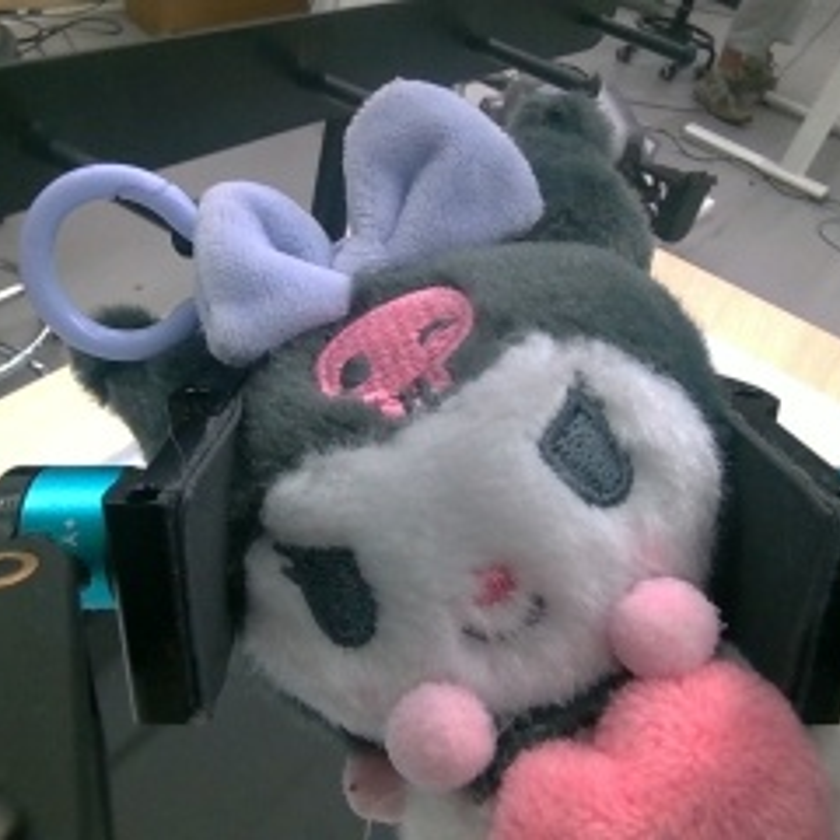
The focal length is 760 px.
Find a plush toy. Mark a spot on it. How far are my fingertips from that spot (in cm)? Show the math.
Where the fingertips would meet: pixel (460, 470), depth ≈ 11.4 cm
Plush toy: pixel (481, 474), depth ≈ 8.2 cm
Ahead = object depth - fingertip depth = 8.2 - 11.4 = -3.2 cm
Right of the fingertips ≈ 0.0 cm
Down from the fingertips ≈ -0.2 cm
Straight-line distance = √(ahead² + right² + down²) = √((-3.2)² + 0.0² + (-0.2)²) = 3.2 cm
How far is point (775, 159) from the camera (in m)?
2.736
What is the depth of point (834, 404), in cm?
44.8
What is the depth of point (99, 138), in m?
0.150
